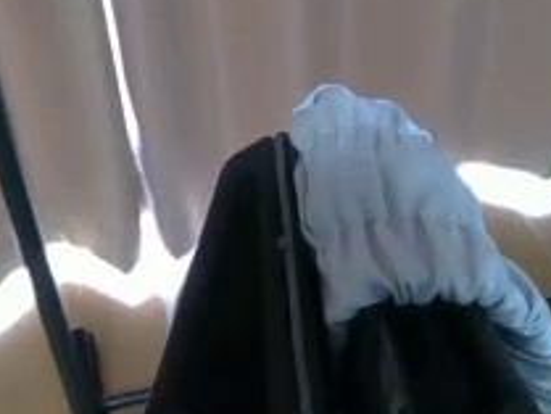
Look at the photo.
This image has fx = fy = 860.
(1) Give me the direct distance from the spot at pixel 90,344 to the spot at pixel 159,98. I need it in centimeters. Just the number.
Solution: 32.5
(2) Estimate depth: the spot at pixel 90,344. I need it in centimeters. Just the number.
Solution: 107.0
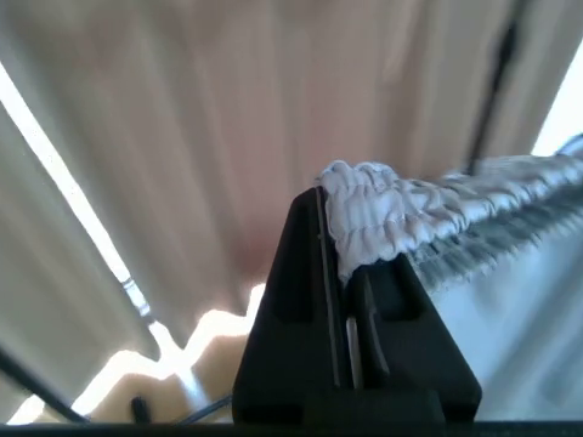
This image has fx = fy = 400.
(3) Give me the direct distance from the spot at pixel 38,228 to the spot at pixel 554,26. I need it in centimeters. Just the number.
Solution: 132.5
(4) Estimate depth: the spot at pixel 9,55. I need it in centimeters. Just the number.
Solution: 51.9
